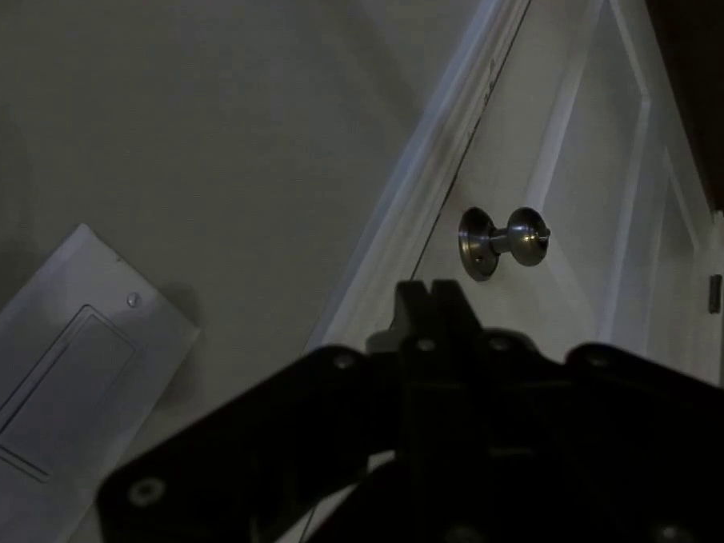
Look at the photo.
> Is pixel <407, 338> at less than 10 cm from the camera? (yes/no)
No.
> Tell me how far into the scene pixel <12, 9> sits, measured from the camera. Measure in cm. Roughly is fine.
24
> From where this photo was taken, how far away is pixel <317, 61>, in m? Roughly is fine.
0.39
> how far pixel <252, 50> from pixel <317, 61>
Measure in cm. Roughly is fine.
6
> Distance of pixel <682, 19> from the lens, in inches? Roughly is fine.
50
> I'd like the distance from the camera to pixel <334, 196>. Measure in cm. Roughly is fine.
39
